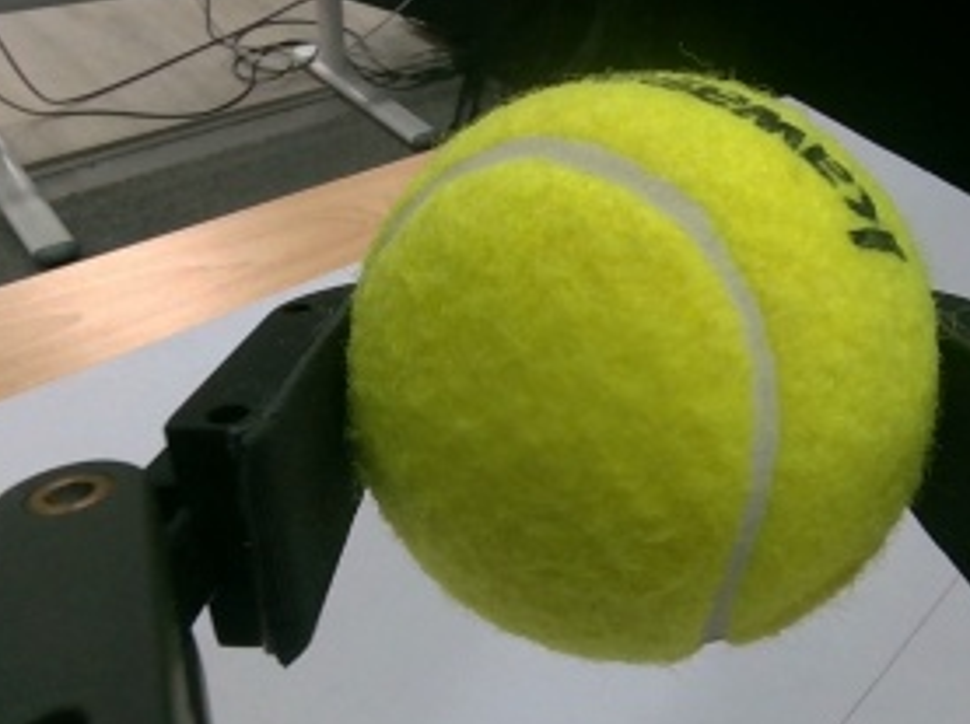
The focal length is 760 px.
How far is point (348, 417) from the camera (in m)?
0.097
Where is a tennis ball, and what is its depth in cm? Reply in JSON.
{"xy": [642, 358], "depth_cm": 7.2}
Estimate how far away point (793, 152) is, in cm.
8.0
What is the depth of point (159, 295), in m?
0.387
